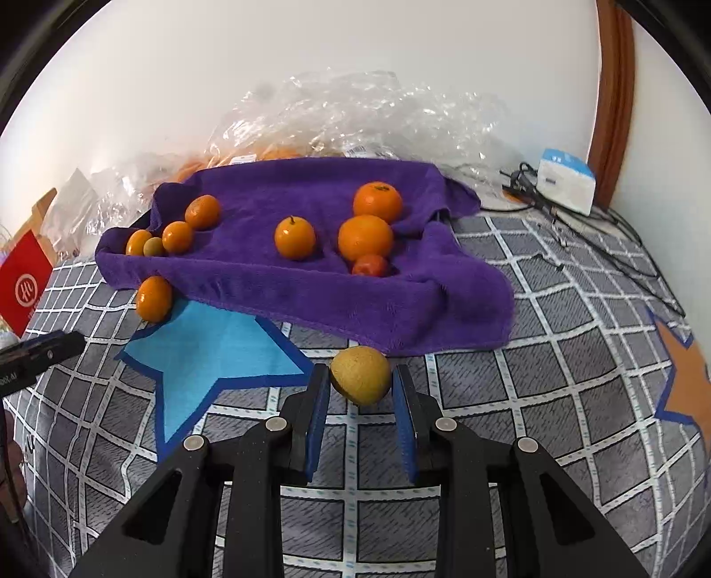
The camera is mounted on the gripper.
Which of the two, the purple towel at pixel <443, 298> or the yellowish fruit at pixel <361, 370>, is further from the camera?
purple towel

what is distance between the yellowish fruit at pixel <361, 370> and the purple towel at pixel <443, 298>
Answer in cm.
5.9

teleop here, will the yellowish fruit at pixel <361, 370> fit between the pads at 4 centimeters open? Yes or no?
yes

